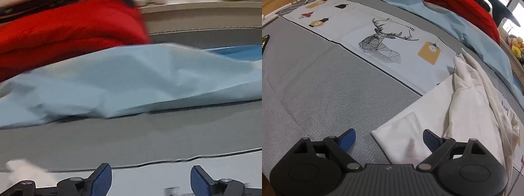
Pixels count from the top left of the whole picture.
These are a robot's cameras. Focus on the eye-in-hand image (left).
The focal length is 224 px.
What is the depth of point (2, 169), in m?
0.400
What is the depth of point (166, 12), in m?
0.979
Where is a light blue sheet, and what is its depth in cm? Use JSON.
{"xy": [123, 83], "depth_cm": 51.6}
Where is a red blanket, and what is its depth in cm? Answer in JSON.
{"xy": [57, 41], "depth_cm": 52.6}
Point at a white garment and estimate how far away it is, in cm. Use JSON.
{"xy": [27, 170], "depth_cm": 38.9}
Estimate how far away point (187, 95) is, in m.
0.480
